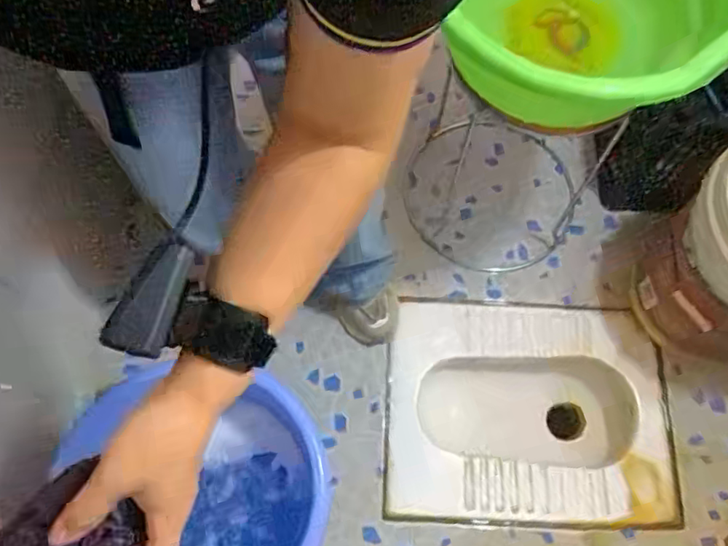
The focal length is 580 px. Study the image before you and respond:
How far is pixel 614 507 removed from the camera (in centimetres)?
100.8

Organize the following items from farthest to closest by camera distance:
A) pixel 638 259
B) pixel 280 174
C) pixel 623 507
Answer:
pixel 638 259 > pixel 623 507 > pixel 280 174

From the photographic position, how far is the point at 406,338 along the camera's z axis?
1.110 m

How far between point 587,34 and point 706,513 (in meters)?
0.832

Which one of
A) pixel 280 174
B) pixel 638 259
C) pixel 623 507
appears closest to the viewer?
pixel 280 174

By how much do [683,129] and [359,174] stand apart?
0.977 metres

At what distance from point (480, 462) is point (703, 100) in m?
0.783

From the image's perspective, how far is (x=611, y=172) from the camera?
1.219 meters

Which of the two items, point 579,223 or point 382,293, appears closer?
point 382,293

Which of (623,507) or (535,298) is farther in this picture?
(535,298)

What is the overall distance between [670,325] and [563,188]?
0.381 meters

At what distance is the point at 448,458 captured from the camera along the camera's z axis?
1.040 m

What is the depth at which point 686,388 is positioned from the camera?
108.1 centimetres

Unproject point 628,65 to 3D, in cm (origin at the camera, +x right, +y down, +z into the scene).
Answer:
(33.3, -26.1, 72.7)

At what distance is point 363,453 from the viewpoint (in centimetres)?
102.9

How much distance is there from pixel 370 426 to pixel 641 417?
51.2 centimetres

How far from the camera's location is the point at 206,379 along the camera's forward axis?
344 millimetres

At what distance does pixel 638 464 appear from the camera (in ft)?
3.406

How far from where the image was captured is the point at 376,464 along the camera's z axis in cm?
102.6

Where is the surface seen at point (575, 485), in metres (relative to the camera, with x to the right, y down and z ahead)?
(0.377, 0.379, 1.015)

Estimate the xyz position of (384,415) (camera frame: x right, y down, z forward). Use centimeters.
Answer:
(3.9, 26.2, 106.3)

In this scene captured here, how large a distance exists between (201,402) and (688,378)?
1023mm

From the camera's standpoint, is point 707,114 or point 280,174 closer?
point 280,174
